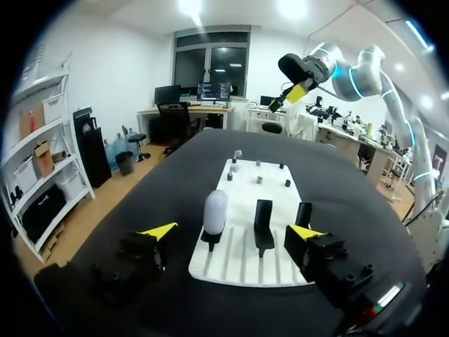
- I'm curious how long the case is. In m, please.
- 0.051 m
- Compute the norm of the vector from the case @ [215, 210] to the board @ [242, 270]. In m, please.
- 0.074 m
